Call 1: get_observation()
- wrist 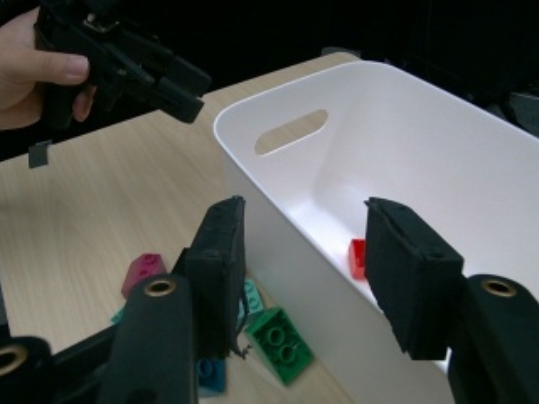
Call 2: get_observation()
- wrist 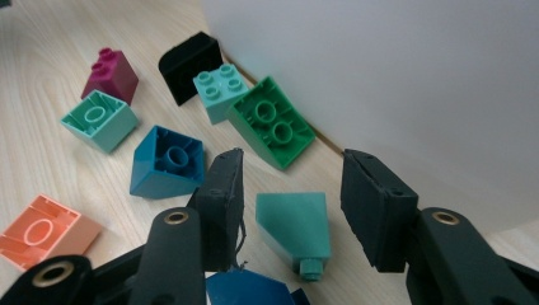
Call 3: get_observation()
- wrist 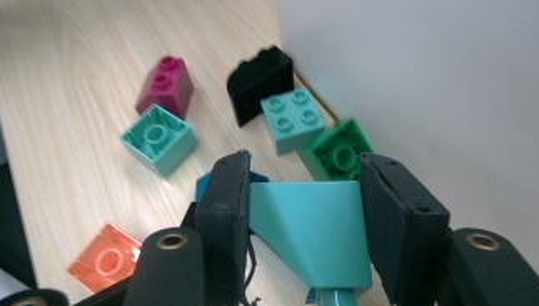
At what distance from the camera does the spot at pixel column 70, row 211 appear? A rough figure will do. Measured from the camera, the spot at pixel column 70, row 211 is 221 mm away.
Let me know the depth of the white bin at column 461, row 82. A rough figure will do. The camera sees the white bin at column 461, row 82 at a depth of 118 mm.
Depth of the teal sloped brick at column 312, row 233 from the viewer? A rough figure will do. The range from the camera to the teal sloped brick at column 312, row 233 is 95 mm.
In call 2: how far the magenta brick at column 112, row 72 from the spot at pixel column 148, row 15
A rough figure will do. Going straight from the magenta brick at column 112, row 72 to the spot at pixel column 148, row 15 covers 127 mm.
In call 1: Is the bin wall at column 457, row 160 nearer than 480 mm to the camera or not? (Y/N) Y.
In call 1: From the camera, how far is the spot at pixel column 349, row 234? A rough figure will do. The depth of the spot at pixel column 349, row 234 is 373 mm.
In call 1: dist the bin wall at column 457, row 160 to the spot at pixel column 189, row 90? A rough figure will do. The real-world distance between the bin wall at column 457, row 160 and the spot at pixel column 189, row 90 is approximately 254 mm.
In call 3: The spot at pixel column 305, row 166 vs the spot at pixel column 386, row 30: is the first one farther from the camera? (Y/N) Y.
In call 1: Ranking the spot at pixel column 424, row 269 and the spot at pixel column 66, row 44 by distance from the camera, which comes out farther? Between the spot at pixel column 424, row 269 and the spot at pixel column 66, row 44, the object deeper in the scene is the spot at pixel column 66, row 44.
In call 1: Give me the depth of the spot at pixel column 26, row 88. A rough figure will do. The z-distance from the camera to the spot at pixel column 26, row 88 is 286 mm.
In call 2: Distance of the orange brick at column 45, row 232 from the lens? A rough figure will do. Relative to the camera, the orange brick at column 45, row 232 sits at a depth of 142 mm.
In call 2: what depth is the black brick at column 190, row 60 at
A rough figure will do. The range from the camera to the black brick at column 190, row 60 is 191 mm.
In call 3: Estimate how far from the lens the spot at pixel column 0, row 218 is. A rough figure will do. The spot at pixel column 0, row 218 sits 291 mm from the camera.
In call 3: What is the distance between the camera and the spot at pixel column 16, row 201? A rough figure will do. Seen from the camera, the spot at pixel column 16, row 201 lies at a depth of 302 mm.
